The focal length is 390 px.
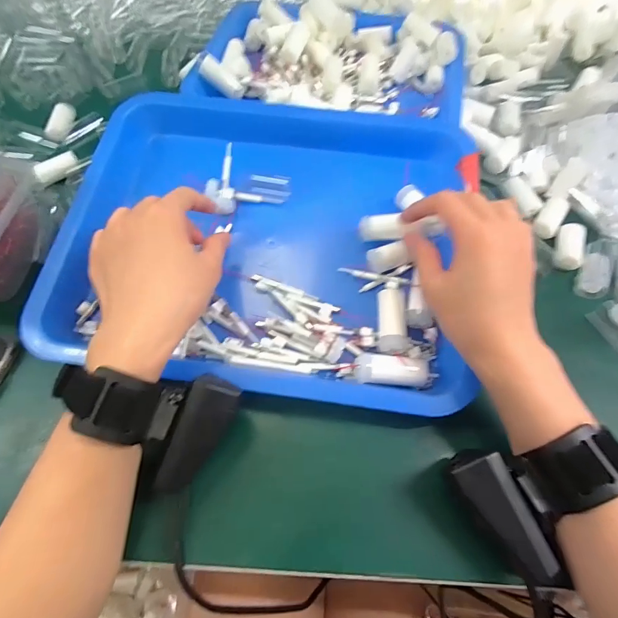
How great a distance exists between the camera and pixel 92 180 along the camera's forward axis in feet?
1.082

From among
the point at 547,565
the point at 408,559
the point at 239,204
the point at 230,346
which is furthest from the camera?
the point at 239,204

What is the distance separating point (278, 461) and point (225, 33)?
47.6 cm

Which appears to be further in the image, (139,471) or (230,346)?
(230,346)

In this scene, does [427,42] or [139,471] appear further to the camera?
[427,42]

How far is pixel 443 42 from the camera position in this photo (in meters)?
0.434

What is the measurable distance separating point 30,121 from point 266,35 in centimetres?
28.3

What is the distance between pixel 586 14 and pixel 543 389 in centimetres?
58.7

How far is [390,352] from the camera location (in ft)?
0.928

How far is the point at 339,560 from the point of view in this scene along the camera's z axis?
247 millimetres

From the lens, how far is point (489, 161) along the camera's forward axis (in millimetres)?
382

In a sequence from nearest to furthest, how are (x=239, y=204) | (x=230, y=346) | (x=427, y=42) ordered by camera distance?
(x=230, y=346)
(x=239, y=204)
(x=427, y=42)

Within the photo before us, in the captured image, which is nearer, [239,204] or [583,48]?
[239,204]

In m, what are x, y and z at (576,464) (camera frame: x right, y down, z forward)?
(0.144, 0.083, 0.208)

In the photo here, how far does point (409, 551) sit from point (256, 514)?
101mm

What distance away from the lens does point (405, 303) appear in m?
0.301

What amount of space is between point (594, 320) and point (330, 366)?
22.0 centimetres

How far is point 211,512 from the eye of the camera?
9.80 inches

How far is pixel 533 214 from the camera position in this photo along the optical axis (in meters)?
0.362

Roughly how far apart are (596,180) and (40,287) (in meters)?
0.492

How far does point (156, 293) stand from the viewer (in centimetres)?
22.3

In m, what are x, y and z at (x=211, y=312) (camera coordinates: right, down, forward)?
(-0.078, 0.003, 0.310)

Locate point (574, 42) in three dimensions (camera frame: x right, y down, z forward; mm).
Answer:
(332, -334, 486)
